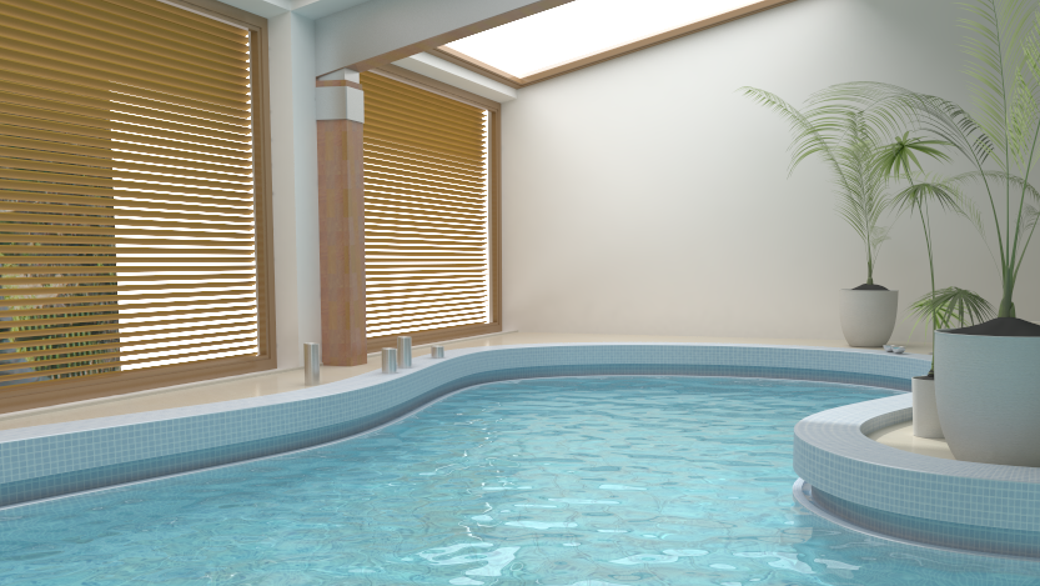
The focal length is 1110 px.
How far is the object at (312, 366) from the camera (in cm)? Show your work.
Edges: (311, 342), (312, 385)
Real size: about 33.0 cm
Size in the image = sqrt((312 - 311)^2 + (385 - 342)^2) = 43 px
Distance from the camera = focal length * real size / size in the image = 1110 * 33.0 / 43 = 851.9 cm
